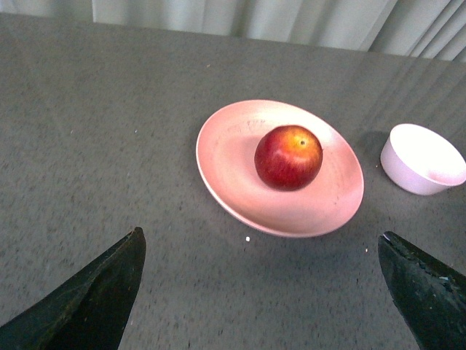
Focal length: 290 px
Vertical direction in the photo, the plate at column 313, row 211 to the apple: up.
The gripper is, relative to the plate at column 313, row 211 in this image, on the left.
To avoid the apple, the gripper should sidestep left.
